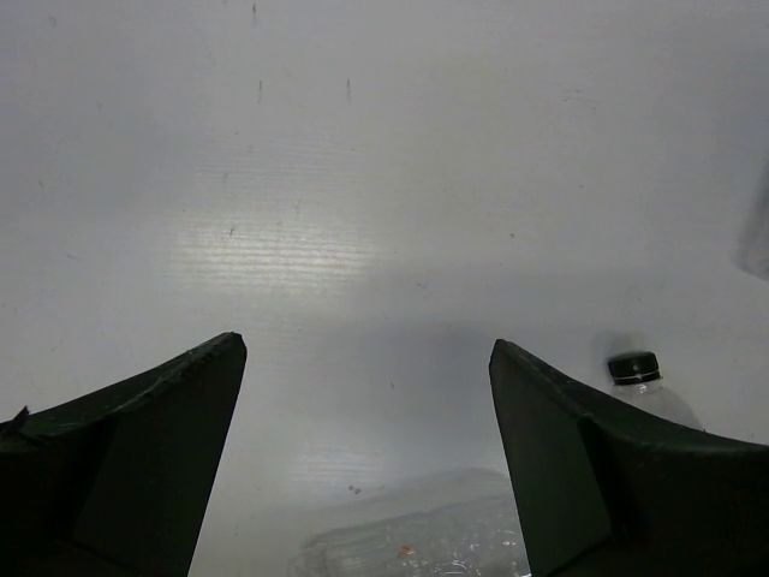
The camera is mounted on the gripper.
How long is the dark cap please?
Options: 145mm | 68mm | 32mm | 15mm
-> 32mm
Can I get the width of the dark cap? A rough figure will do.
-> 23mm
